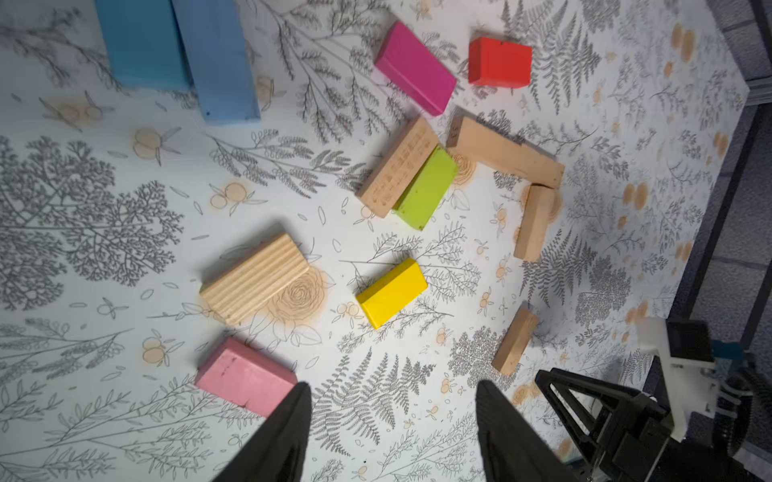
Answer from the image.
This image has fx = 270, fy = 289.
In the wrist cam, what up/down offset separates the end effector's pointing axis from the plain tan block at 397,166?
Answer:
4.2 cm up
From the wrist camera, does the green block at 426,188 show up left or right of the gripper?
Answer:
Right
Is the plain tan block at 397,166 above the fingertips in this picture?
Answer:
Yes
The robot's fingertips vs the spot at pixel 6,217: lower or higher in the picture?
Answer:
Lower
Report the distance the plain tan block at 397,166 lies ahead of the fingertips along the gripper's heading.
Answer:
~14.1 cm
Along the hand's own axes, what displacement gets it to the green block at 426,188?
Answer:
2.9 cm to the right, 2.5 cm up and 14.8 cm forward
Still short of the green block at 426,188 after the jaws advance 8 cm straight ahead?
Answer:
Yes
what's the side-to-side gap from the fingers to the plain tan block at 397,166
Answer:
0.6 cm to the right
